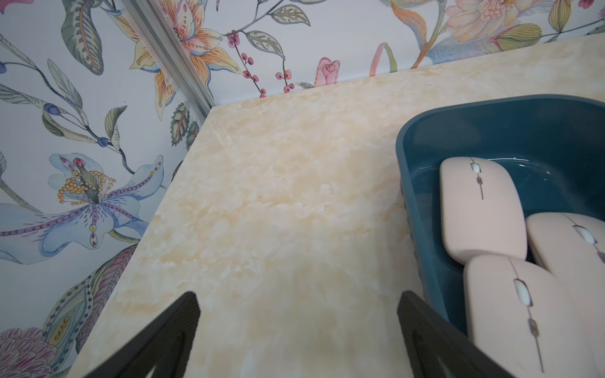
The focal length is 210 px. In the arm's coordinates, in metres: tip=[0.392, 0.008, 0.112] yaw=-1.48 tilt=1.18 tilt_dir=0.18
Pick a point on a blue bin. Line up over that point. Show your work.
Blue bin: at (540, 134)
Spot straight below the gripper: (329, 337)
Offset right in the picture ≈ 0.215 m
Offset up in the picture ≈ 0.137 m
Picture right, in the arm's axes = (cos(yaw), sin(yaw)) = (cos(-1.48), sin(-1.48)) = (0.091, -0.996)
Picture up, in the arm's axes = (-sin(yaw), cos(yaw)) = (0.996, 0.091)
Move = offset right · picture right + offset up · picture up = 0.215 · (0.091, -0.996) + 0.137 · (0.996, 0.091) = (0.156, -0.202) m
New position = tip + move = (0.392, 0.008) + (0.156, -0.202) = (0.548, -0.194) m
Distance to move = √(0.156² + (-0.202)²) = 0.255 m
Lined up already (within 0.02 m)? 0.255 ≥ 0.02, so no
